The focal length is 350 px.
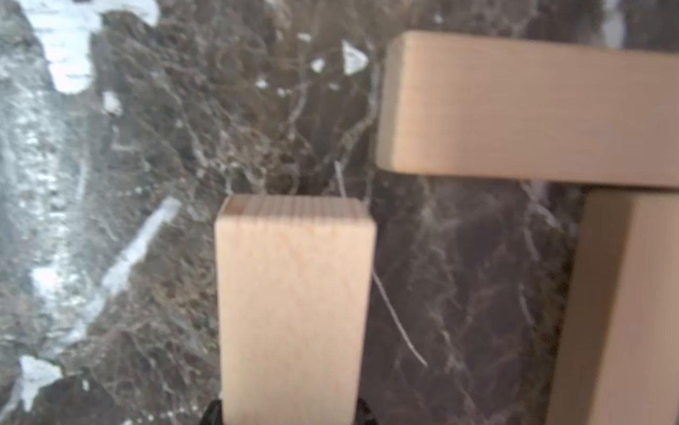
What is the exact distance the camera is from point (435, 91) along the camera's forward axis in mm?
85

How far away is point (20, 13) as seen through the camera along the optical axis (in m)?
0.07

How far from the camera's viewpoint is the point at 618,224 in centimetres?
10.8

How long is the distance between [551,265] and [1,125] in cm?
15.7

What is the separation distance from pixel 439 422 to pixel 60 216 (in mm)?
129

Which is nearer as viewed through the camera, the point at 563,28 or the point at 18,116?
the point at 18,116

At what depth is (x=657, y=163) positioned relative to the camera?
10.1cm

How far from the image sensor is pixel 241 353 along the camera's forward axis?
0.07 meters

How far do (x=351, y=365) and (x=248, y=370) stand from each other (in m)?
0.02

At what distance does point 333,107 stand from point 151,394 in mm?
94

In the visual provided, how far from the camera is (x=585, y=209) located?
4.57 inches

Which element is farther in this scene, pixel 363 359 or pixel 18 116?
pixel 363 359

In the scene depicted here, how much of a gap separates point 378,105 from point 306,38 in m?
0.02

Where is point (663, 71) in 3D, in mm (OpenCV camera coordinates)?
(74, -31, 96)

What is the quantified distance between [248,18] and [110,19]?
33 millimetres

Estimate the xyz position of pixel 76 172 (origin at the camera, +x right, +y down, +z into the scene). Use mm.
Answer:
(-68, -10, 82)

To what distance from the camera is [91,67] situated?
78mm

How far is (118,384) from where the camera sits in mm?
95

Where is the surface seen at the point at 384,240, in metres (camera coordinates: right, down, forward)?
(0.012, 0.008, 0.105)

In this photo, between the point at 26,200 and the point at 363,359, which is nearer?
the point at 26,200

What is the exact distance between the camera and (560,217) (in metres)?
0.12
